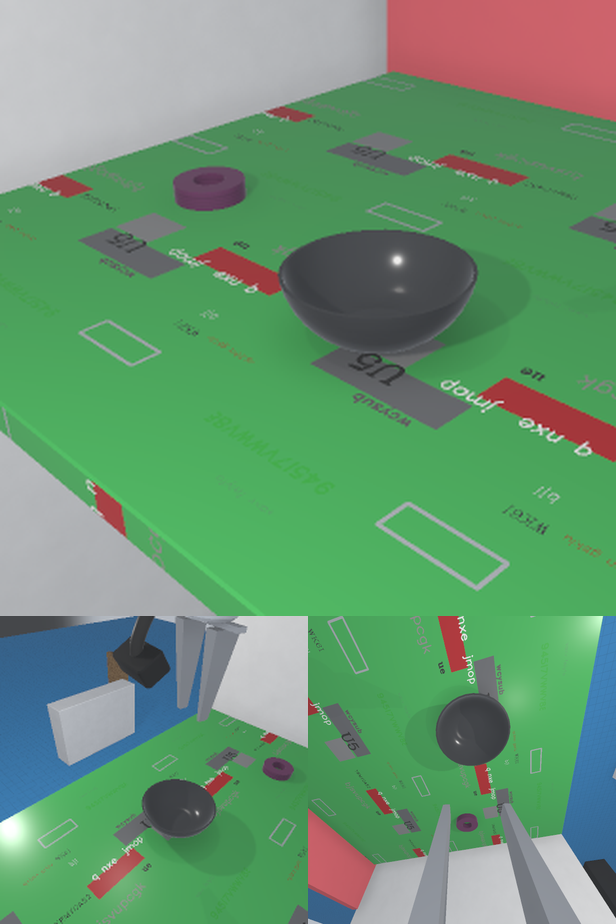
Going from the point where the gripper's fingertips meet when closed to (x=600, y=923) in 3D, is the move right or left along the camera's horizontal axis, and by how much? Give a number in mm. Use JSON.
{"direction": "right", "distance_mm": 348}

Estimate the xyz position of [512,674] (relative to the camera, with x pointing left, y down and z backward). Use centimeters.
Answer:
(-9.4, -18.0, -28.2)

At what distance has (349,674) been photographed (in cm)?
27.6

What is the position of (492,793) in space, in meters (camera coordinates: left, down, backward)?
(-0.092, 0.069, -0.443)

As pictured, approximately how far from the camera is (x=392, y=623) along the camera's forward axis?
240 mm

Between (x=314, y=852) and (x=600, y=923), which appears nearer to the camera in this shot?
(x=600, y=923)

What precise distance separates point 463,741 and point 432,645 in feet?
0.590

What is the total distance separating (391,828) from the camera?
51.8cm

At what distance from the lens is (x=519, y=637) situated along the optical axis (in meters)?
0.253

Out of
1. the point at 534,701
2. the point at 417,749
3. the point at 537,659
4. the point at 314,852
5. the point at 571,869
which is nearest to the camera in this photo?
the point at 537,659

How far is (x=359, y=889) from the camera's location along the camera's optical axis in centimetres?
55.9

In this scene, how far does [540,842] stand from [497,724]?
0.518 meters

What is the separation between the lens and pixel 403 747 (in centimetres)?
35.6

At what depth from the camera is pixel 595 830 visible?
1.871 m

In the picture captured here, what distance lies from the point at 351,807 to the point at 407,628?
1.576 ft

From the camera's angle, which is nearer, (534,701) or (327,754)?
(534,701)

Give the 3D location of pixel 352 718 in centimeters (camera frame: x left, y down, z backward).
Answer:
(23.2, -10.9, -31.8)

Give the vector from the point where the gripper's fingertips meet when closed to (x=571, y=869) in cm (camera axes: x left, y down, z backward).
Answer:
(-34.9, 29.7, -38.2)

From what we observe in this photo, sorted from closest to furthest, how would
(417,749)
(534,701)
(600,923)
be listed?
(534,701), (417,749), (600,923)

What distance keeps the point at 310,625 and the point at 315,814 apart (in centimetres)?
48.8

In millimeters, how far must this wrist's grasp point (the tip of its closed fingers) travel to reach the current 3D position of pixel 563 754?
369

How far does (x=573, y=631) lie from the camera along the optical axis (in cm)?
25.1

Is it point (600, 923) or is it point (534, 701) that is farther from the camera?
point (600, 923)

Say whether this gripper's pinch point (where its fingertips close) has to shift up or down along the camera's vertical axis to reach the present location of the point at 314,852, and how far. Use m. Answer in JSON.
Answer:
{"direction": "down", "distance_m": 0.216}

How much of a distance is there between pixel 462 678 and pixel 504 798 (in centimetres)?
33.6

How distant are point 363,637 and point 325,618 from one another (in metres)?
0.055

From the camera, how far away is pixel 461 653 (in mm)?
264
